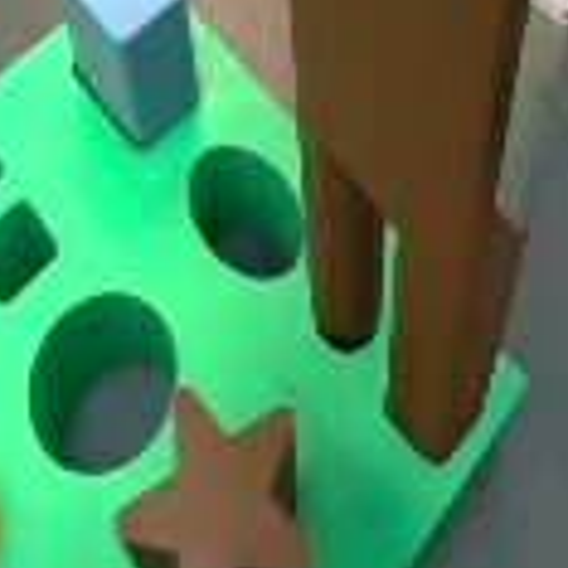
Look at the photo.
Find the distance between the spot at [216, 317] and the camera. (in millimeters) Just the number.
292
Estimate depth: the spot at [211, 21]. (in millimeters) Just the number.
410
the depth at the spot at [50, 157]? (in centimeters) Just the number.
32.0
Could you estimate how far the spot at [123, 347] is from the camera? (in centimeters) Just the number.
32.6
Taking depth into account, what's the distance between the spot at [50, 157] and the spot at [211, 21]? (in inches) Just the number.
5.0
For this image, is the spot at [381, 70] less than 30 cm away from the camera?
yes
